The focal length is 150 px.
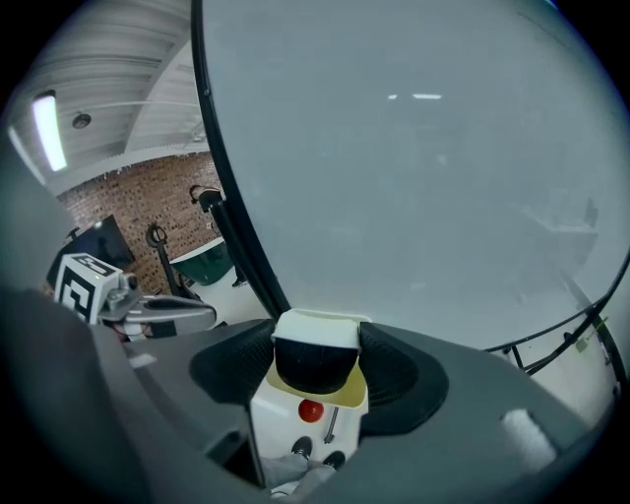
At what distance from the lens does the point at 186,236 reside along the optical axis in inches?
103.38

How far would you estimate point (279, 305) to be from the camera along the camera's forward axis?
201 mm

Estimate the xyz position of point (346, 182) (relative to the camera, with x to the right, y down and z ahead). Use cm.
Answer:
(2.1, -4.5, 9.3)

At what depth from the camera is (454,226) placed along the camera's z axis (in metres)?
0.083

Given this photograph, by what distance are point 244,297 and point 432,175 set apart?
2.101 m

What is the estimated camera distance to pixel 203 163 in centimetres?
279.1

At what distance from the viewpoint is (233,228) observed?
14.2 cm

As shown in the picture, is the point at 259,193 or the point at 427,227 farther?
the point at 259,193

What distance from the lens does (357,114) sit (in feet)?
0.222

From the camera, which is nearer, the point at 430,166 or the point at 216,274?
the point at 430,166

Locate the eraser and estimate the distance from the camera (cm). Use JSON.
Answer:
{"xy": [315, 356], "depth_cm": 8.2}

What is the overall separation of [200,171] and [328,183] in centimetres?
424.3

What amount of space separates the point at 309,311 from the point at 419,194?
0.179 meters

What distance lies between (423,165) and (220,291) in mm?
2611

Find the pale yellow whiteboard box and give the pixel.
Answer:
[346,396]

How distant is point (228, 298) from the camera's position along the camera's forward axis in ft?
6.082

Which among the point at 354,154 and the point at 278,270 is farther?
the point at 278,270

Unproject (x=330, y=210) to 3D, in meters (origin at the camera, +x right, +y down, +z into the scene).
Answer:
(0.011, -0.030, 0.109)

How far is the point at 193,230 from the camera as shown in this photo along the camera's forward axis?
108.56 inches
